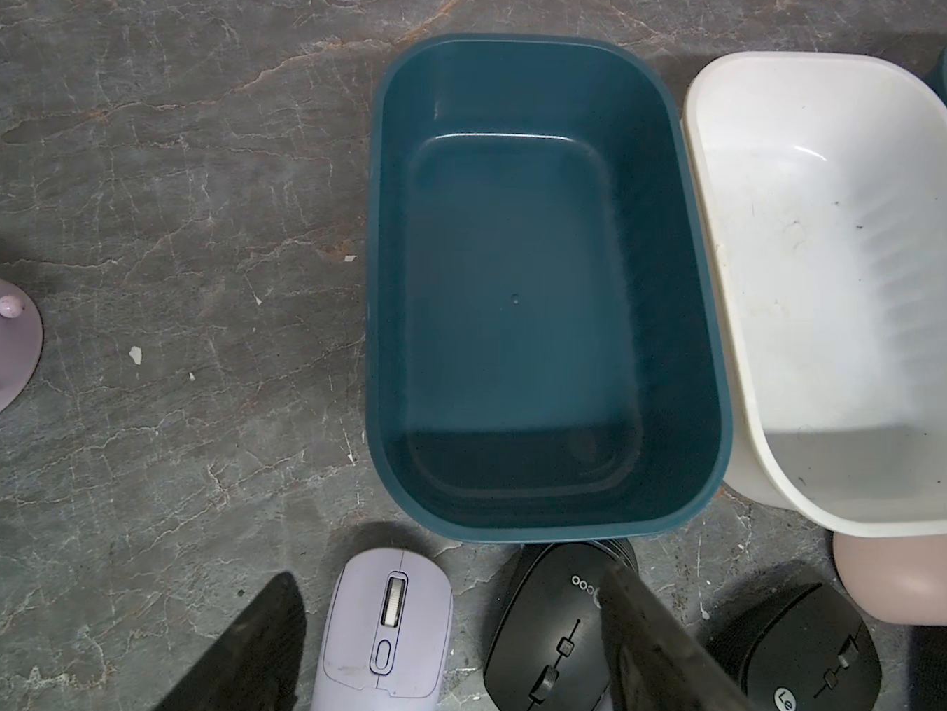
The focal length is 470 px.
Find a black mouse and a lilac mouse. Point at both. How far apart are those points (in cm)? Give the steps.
Black mouse: pixel (798, 653), depth ≈ 22.5 cm
Lilac mouse: pixel (392, 609), depth ≈ 21.4 cm
Difference in the image plane ≈ 19.4 cm
Depth difference = 22.5 − 21.4 = 1.1 cm
Total distance = √(difference in the image plane² + depth difference²) = √(19.4² + 1.1²) = 19.4 cm
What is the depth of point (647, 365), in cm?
26.7
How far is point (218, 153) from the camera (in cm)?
30.4
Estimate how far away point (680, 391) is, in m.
0.238
